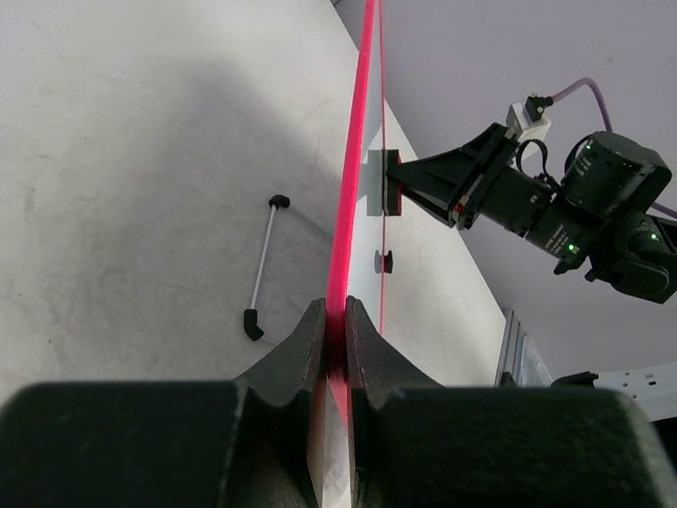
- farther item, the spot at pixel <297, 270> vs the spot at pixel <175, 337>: the spot at pixel <297, 270>
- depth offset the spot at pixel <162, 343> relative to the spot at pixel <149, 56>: -8.5 centimeters
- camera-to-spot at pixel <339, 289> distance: 13.5 centimeters
